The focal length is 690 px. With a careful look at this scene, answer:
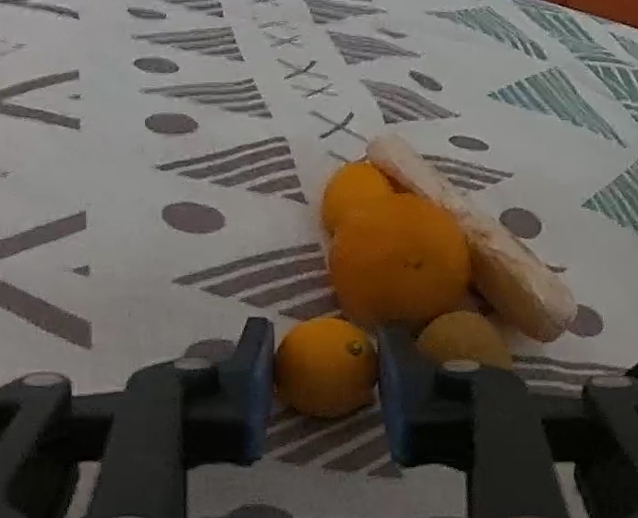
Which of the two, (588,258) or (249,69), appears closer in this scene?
(588,258)

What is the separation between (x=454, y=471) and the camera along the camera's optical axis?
0.547 ft

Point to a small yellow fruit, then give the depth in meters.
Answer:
(463,340), 0.170 meters

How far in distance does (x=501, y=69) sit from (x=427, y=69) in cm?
5.6

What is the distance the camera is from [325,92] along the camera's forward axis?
0.899 feet

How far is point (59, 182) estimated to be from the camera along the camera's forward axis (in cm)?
19.4

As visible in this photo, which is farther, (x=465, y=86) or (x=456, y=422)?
(x=465, y=86)

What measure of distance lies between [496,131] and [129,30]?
0.167 metres

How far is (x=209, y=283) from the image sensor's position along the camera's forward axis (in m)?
0.183

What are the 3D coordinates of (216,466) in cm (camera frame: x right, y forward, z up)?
(-2.3, 15.0, -4.8)

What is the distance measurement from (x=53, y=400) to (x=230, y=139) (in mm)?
153

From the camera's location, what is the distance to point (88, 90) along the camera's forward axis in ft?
0.764

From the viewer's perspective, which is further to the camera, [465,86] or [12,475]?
[465,86]

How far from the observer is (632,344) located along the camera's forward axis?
8.59 inches

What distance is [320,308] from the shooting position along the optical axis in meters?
0.191

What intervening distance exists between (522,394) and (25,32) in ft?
0.796

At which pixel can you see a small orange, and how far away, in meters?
[325, 364], 0.144 meters

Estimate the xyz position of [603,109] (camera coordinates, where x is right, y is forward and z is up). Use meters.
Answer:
(0.158, 0.353, 0.080)

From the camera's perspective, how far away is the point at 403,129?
26.9cm
